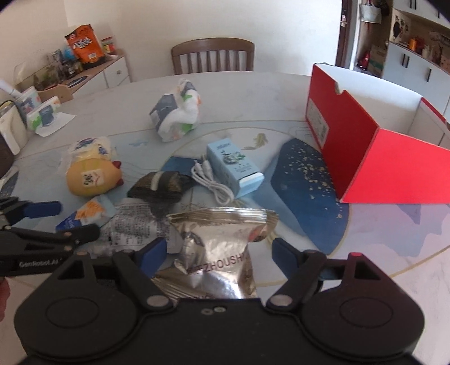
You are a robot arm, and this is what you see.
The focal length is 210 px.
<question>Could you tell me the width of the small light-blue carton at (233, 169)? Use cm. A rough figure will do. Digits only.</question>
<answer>4</answer>
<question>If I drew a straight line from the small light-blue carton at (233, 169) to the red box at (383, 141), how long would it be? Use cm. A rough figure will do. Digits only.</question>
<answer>16</answer>
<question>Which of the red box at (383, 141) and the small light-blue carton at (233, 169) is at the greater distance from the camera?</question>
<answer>small light-blue carton</answer>
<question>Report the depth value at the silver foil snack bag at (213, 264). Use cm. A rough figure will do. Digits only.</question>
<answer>13</answer>
